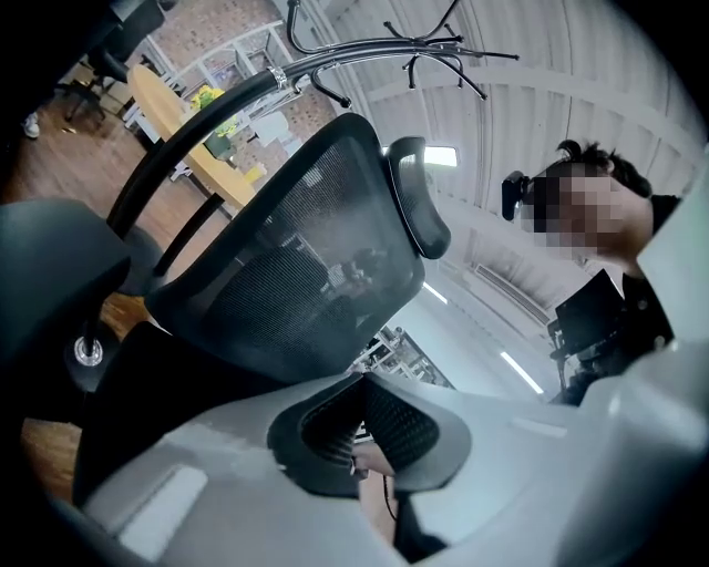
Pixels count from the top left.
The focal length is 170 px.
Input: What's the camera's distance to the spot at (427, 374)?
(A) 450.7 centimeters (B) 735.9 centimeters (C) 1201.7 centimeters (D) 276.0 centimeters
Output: D
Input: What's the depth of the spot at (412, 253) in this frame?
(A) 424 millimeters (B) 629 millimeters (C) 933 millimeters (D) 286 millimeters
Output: A
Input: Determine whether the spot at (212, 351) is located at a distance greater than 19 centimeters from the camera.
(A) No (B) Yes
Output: B
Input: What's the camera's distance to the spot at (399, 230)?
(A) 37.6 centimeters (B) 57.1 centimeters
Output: A
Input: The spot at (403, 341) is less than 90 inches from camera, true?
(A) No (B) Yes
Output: A
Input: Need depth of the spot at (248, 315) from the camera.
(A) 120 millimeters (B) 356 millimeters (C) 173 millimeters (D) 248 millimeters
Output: D
